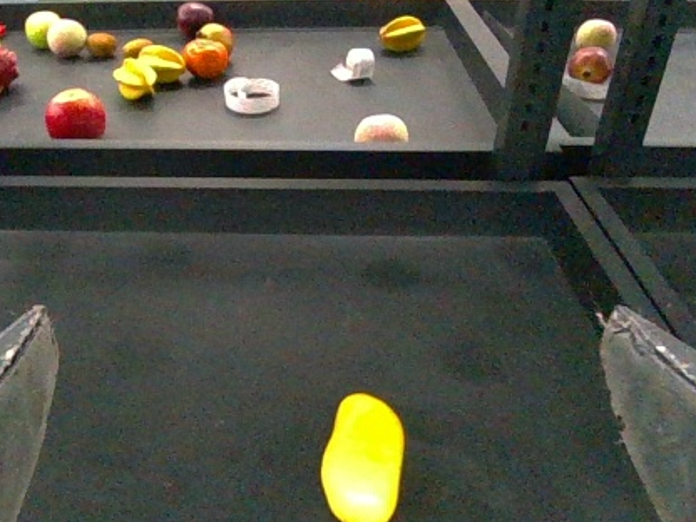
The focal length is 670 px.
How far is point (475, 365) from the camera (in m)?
0.66
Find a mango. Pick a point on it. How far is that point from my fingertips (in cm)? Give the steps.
Where the fingertips would meet: at (312, 323), depth ≈ 10.0 cm
Mango: at (363, 460), depth ≈ 50.8 cm
Forward = object depth - fingertip depth = 50.8 - 10.0 = 40.8 cm
Right of the fingertips ≈ 7.1 cm
Down from the fingertips ≈ 19.8 cm
Total distance = √(forward² + right² + down²) = √(40.8² + 7.1² + 19.8²) = 45.9 cm
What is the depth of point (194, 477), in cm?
55.6
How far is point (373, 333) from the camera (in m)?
0.69
